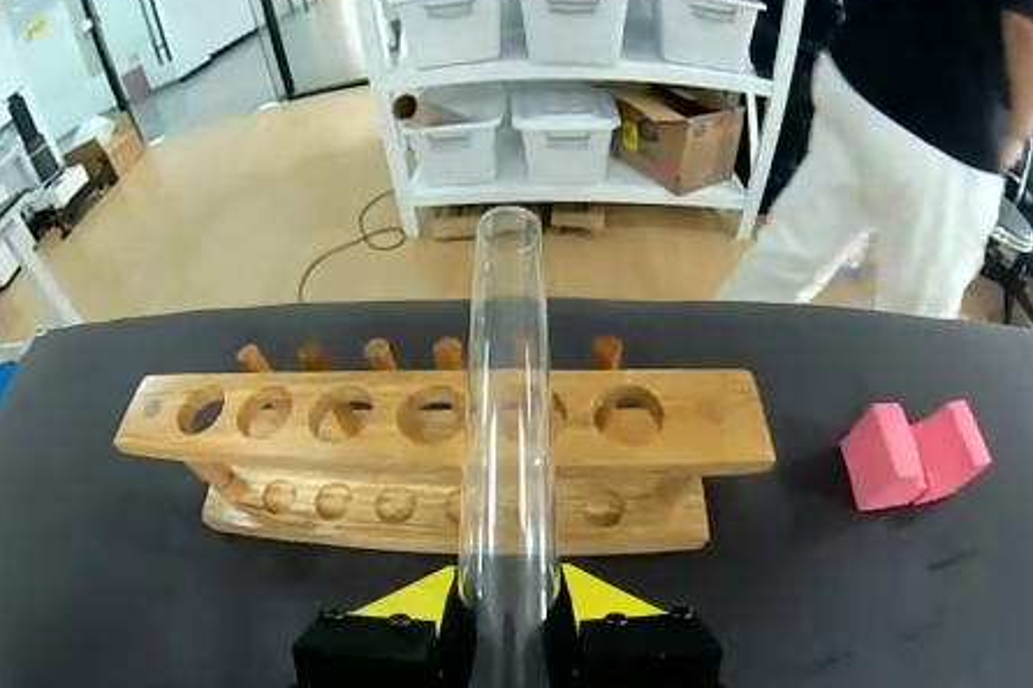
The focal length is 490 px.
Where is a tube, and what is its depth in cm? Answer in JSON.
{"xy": [503, 415], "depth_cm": 11.2}
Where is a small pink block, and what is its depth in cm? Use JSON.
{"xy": [881, 450], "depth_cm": 18.8}
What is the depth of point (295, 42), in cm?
237.0
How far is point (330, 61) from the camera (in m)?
2.515
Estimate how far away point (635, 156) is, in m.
1.413
